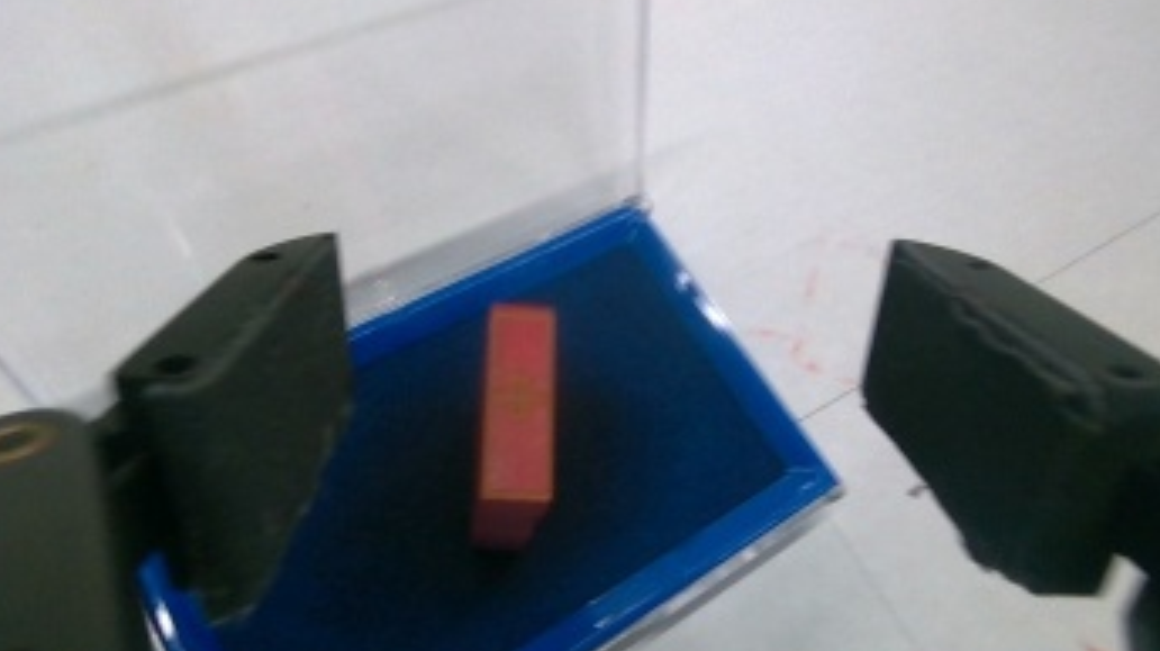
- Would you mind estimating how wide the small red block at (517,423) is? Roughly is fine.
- around 0.01 m
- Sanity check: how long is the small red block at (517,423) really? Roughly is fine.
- around 0.04 m
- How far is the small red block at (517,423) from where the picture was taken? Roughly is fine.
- around 0.12 m
